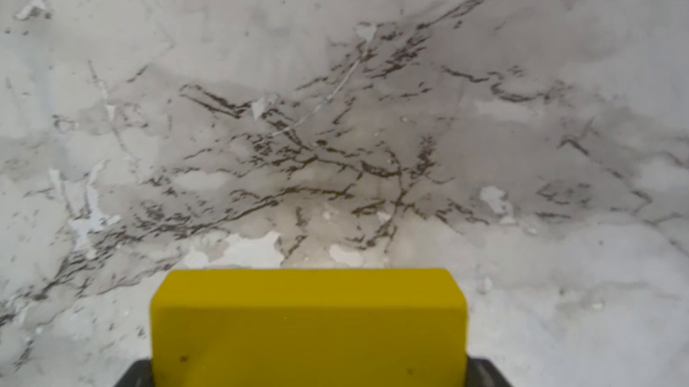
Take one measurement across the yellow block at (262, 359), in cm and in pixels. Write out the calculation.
Physical size ≈ 5.8 cm
Edges: (152, 359), (466, 359)
Size in the image = 466 - 152 = 314 px
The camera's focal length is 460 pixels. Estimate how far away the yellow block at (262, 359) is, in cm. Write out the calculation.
Distance from the camera = focal length × physical size / size in the image = 460 × 5.8 / 314 = 8.5 cm
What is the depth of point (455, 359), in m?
0.084
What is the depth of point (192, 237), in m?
0.149
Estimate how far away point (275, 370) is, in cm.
8.5
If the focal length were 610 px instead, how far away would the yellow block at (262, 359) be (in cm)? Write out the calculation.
Distance from the camera = focal length × physical size / size in the image = 610 × 5.8 / 314 = 11.3 cm
